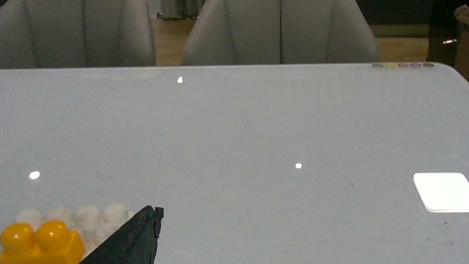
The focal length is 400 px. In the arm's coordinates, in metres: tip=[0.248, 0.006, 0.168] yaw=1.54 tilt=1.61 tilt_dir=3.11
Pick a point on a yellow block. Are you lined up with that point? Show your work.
Yellow block: pixel (39, 250)
Going straight down, the gripper lands: below the image
Offset right in the image ≈ -0.233 m
Offset up in the image ≈ 0.189 m
Image right, in the arm's axes = (cos(yaw), sin(yaw)) = (cos(1.54), sin(1.54)) = (0.031, 1.000)
Image up, in the arm's axes = (-sin(yaw), cos(yaw)) = (-1.000, 0.031)
Move = offset right · image right + offset up · image up = -0.233 · (0.031, 1.000) + 0.189 · (-1.000, 0.031) = (-0.196, -0.227) m
Goal = tip + move = (0.248, 0.006) + (-0.196, -0.227) = (0.052, -0.221) m
Distance to move = √((-0.196)² + (-0.227)²) = 0.300 m
Lined up (within 0.02 m)? 0.300 ≥ 0.02, so no
